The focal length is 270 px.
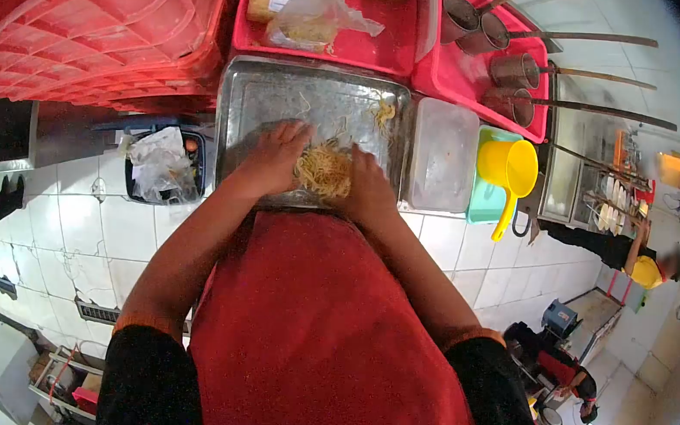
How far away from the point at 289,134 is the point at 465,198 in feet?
1.380

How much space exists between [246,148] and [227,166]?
5.0 cm

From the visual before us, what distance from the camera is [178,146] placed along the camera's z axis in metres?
0.793

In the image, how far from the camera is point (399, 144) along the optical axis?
1.803 ft

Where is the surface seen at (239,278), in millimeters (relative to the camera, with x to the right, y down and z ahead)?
(-121, 78, 298)

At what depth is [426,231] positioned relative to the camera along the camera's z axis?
170.7cm

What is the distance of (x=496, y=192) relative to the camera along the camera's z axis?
689 millimetres

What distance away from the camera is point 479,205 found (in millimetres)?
672

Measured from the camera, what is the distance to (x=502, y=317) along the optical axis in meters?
2.249

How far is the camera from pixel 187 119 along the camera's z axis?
2.547 ft

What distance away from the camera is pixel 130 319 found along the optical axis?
0.215 metres

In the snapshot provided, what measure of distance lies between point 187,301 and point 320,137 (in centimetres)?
38.6

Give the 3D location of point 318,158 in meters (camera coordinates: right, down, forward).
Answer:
(-0.041, -0.103, 0.497)

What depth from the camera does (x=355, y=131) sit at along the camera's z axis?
0.537 m

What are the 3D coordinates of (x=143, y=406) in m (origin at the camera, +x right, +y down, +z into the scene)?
(-0.246, 0.241, 0.197)

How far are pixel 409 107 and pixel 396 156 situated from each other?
0.112 meters

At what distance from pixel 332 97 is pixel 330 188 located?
0.618ft

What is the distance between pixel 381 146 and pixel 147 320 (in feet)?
1.718
